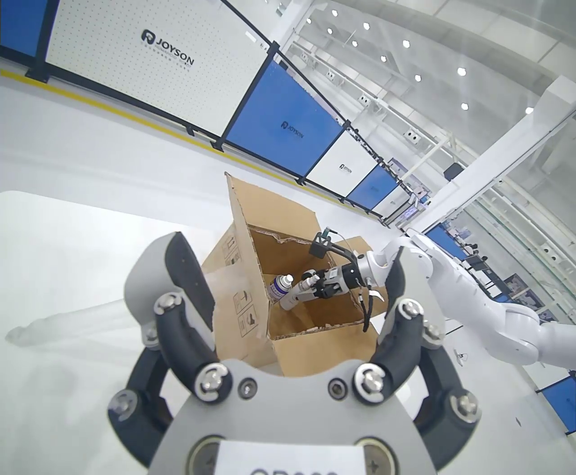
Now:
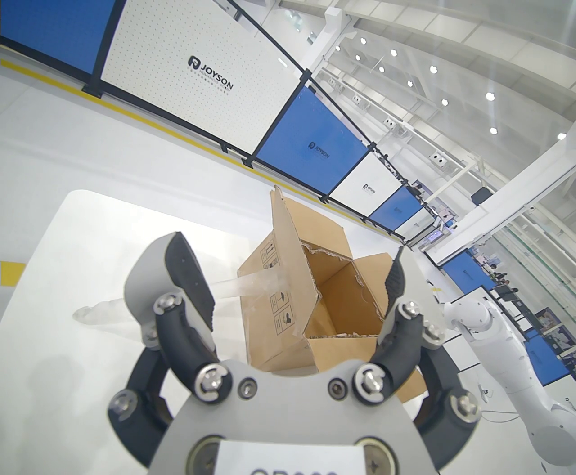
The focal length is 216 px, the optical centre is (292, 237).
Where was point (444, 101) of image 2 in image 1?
[417, 77]
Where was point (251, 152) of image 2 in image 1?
[220, 134]
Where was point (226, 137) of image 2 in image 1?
[190, 119]
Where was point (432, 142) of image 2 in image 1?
[406, 119]
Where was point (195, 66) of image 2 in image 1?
[150, 41]
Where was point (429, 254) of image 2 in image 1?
[406, 231]
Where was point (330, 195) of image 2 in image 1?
[307, 177]
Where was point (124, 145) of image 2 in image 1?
[75, 132]
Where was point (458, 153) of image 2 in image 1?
[431, 129]
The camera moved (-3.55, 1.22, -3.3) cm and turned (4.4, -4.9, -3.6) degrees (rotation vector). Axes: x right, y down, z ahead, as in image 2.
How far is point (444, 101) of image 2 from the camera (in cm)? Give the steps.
Match in image 1: (417, 77)
Lens distortion: too large to triangulate
Estimated depth: about 545.9 cm
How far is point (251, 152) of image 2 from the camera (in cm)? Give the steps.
Match in image 1: (220, 134)
Lens distortion: small
Without the rotation = (220, 134) rotated by (-4.4, 4.9, 3.6) degrees = (248, 152)
Disparity in x = 248 - 251 = -3 px, too small to triangulate
Estimated depth: about 249.2 cm
